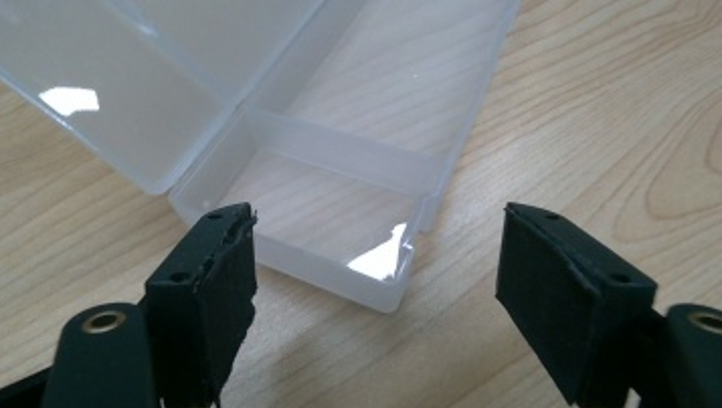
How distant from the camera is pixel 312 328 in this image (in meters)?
0.121

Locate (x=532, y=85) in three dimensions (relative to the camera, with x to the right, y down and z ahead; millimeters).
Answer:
(66, -45, 172)

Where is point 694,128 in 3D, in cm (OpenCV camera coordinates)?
(11.5, -2.6, 15.7)

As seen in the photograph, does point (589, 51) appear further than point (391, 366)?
Yes

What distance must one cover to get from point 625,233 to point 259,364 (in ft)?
0.371

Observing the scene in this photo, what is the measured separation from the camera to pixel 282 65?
0.184 meters

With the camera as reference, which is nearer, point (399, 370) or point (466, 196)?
point (399, 370)

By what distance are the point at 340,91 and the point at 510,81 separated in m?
0.066

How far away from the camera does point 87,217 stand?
144 millimetres

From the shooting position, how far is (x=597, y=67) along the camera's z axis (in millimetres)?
177

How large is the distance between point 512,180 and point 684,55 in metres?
0.097

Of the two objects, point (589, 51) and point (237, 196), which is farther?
point (589, 51)

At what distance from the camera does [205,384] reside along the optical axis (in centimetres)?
6.9

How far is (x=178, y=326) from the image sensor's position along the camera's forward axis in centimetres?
6.6

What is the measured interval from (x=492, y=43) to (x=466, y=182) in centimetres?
7.6

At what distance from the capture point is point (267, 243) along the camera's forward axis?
0.445 feet

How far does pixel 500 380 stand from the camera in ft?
0.367

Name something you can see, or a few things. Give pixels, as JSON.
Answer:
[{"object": "clear plastic box", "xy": [312, 140]}]
